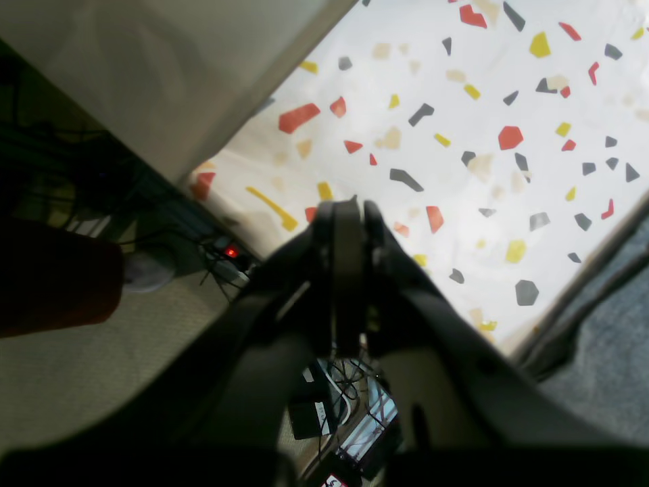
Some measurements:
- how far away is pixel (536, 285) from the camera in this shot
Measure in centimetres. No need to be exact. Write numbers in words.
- nineteen centimetres
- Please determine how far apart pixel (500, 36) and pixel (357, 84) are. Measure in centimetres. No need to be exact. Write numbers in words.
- eight centimetres
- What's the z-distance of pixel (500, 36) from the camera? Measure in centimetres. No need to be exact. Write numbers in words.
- nineteen centimetres
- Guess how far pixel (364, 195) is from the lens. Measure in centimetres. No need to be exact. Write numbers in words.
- nineteen centimetres
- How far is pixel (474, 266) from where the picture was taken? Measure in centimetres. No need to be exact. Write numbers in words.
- nineteen centimetres
